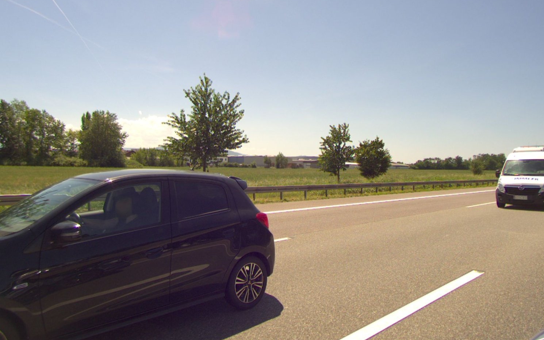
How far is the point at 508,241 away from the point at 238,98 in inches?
670

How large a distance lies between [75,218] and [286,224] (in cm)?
721

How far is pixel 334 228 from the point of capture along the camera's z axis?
9.50 m

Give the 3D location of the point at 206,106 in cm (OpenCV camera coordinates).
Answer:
(-416, -382, 2246)

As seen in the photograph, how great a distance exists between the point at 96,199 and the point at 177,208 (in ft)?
3.35

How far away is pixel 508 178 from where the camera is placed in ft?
54.2

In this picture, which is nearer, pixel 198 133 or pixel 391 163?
pixel 198 133

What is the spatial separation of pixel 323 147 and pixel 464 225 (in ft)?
76.6

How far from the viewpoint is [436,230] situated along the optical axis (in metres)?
9.42

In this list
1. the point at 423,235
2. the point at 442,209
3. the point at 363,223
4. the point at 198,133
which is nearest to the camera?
the point at 423,235

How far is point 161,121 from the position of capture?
2162 centimetres

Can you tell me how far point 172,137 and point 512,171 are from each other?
17428mm

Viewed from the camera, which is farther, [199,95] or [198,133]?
[199,95]

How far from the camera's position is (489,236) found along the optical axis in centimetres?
874

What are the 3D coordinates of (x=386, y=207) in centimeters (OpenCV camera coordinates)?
(465, 147, 1527)

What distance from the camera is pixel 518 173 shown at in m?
16.5

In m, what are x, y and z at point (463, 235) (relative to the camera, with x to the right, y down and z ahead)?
(4.41, 1.46, 8.80)

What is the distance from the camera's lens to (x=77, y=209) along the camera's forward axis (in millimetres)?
3893

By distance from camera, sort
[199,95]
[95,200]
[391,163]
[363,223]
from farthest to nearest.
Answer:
[391,163]
[199,95]
[363,223]
[95,200]

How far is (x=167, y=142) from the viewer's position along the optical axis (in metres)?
20.4

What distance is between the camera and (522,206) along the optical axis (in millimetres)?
16098

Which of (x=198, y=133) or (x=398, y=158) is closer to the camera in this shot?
(x=198, y=133)

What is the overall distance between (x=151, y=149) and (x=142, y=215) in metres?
17.2
